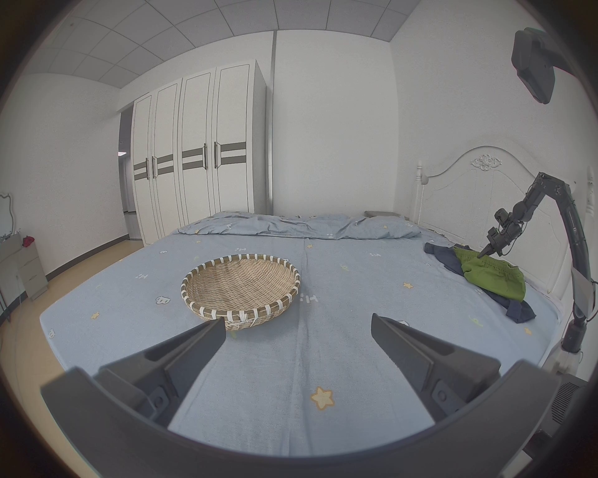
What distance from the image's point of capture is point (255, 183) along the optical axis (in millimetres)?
1441

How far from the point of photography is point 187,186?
1350 mm

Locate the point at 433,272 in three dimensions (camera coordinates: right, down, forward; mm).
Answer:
(532, 131, 515)

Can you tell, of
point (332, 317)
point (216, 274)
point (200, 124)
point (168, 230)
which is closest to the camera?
point (332, 317)

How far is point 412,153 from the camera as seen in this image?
136.0cm

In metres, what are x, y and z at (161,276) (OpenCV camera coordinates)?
(-0.498, 0.133, 0.466)

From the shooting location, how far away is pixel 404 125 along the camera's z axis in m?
1.398

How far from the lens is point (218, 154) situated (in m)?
1.259

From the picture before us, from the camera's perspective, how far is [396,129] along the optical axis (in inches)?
61.79

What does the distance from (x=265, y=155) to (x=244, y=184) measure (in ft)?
1.996

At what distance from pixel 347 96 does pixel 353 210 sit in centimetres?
140.8

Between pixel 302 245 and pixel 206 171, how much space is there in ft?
3.996

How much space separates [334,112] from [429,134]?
1.066 metres

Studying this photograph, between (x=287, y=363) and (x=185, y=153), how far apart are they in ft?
5.904

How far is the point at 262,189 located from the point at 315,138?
854mm

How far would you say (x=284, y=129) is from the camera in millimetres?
1639

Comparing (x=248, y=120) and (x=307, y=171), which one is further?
(x=307, y=171)

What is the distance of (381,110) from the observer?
150.1 cm

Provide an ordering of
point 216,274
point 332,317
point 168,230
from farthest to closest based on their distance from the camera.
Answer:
point 168,230, point 216,274, point 332,317

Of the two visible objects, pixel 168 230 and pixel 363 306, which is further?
pixel 168 230

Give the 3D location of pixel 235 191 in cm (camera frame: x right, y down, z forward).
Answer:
(-57.2, -43.1, 137.4)

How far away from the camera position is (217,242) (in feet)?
2.631

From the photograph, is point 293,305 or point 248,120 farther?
point 248,120
